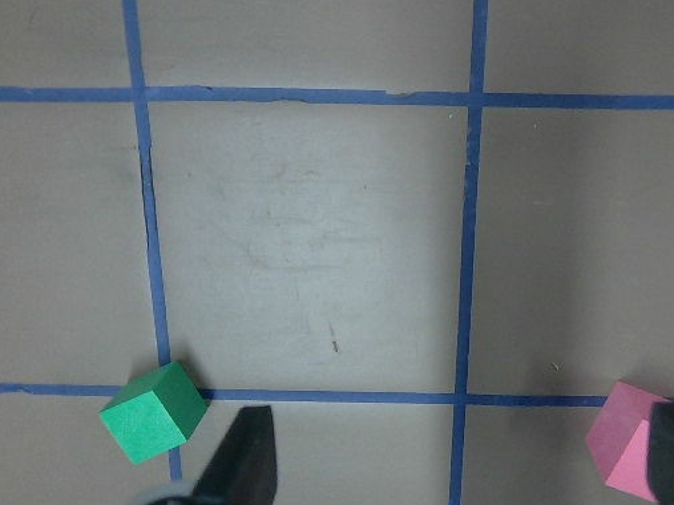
Q: If a flashlight at the pink cube seen at 616,439 were aimed straight at the green cube seen at 153,416, which way across the photo would its beam point, left or right?
A: right B: left
A: B
Q: Is it wrong to say the pink cube seen at 616,439 isn't to the left of the green cube seen at 153,416?
A: yes B: no
A: B
